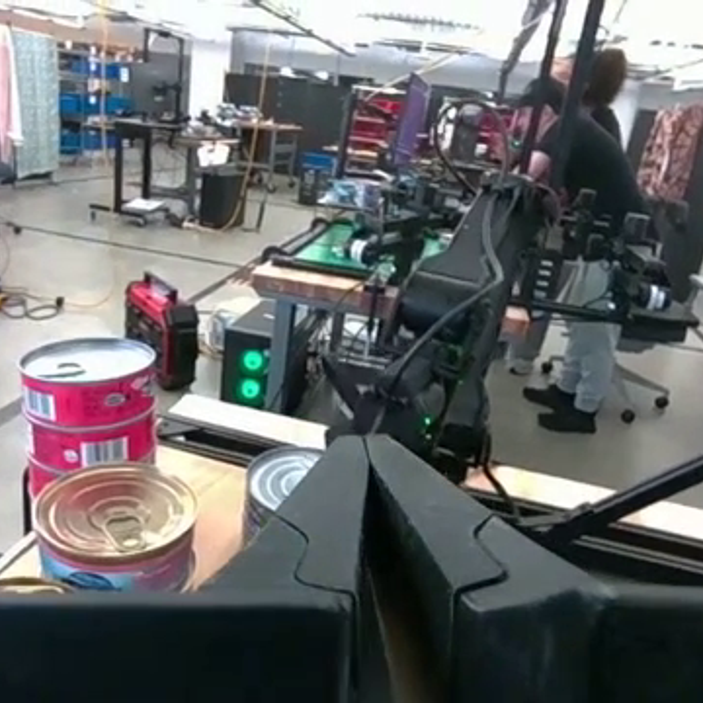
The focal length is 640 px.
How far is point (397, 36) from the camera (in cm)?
481.9
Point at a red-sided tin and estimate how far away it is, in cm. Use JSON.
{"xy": [65, 448], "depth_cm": 39.8}
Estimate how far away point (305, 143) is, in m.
5.384
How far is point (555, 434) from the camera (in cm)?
306.3
